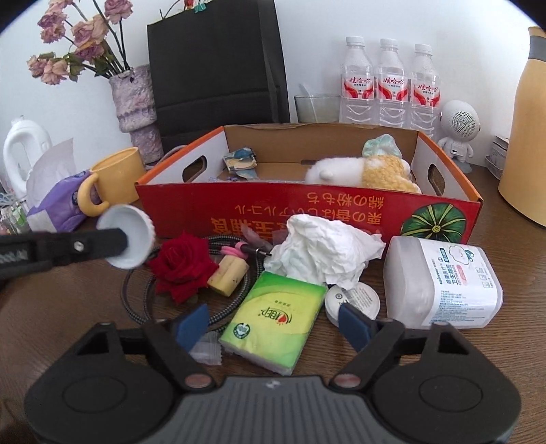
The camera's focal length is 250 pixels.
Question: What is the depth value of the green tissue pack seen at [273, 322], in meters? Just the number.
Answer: 0.155

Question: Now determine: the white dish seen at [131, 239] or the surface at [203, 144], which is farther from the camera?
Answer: surface at [203, 144]

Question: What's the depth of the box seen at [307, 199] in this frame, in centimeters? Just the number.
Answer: 19.3

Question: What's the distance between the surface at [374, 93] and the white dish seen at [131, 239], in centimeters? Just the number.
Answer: 44.2

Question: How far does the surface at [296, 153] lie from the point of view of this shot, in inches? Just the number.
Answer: 15.6

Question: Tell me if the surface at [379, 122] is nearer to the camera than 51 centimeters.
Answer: Yes.

